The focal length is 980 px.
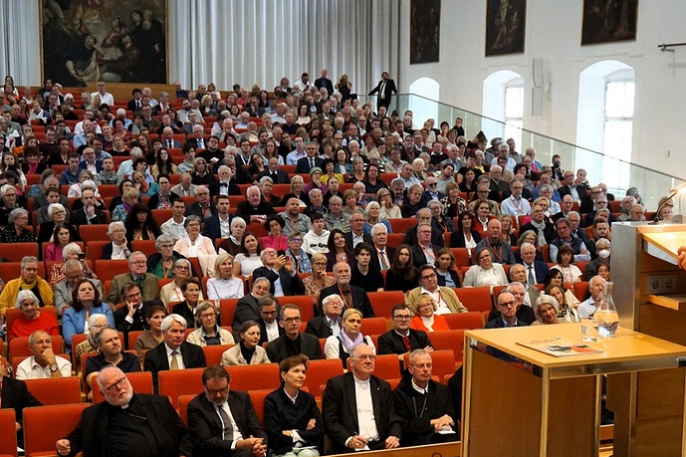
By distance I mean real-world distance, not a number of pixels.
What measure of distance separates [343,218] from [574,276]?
97.6 inches

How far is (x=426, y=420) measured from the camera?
17.2ft

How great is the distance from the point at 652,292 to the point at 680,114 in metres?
11.2

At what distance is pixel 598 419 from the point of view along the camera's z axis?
384cm

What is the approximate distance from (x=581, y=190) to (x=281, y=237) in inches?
182

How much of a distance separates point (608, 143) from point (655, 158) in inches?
67.1

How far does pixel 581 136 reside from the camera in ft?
53.4

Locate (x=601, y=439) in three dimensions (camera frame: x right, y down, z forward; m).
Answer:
(1.27, 1.04, 4.70)

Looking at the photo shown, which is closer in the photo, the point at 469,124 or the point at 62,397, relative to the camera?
the point at 62,397

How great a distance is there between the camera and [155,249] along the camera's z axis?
8647 mm

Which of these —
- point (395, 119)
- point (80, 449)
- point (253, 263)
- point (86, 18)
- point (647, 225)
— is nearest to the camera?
point (647, 225)

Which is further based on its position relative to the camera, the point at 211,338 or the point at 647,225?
the point at 211,338

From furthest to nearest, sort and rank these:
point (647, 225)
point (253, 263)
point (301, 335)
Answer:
point (253, 263) → point (301, 335) → point (647, 225)

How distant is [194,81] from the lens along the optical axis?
2047 cm

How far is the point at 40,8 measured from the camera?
64.2 feet

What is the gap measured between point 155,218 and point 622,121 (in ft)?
30.0

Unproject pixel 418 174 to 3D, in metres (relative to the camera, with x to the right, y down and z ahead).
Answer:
(0.97, -0.68, 12.42)

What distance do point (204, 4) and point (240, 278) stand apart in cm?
1341

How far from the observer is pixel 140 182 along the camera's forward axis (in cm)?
1038

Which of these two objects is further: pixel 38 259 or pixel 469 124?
pixel 469 124

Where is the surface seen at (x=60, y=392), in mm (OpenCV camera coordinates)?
(-1560, 909, 5448)

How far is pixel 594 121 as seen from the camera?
16279mm

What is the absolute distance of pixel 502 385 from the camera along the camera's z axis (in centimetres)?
367
